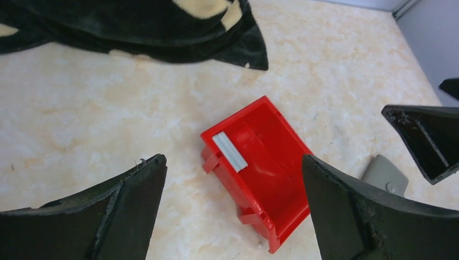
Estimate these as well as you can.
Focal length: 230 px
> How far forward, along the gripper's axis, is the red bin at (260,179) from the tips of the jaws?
9.9 centimeters
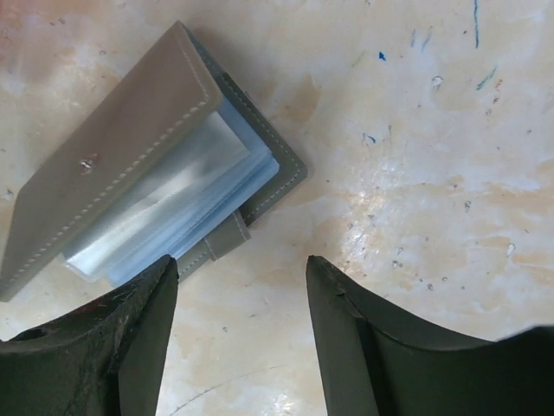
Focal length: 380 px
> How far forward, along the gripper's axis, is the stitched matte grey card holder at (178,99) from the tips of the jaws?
2.1 centimeters
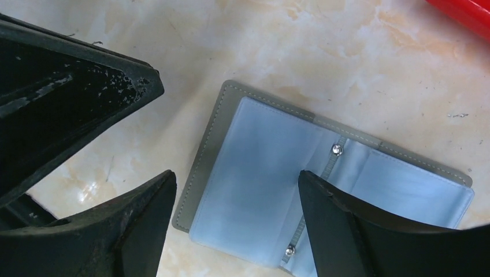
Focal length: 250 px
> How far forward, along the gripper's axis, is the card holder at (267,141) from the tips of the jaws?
2.2 centimeters
